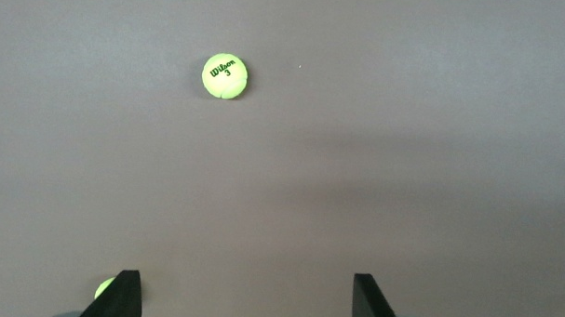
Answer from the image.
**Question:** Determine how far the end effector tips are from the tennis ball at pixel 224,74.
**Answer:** 41.2 cm.

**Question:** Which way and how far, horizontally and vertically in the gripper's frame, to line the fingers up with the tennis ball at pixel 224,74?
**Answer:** 5.7 cm to the left, then 15.1 cm up.

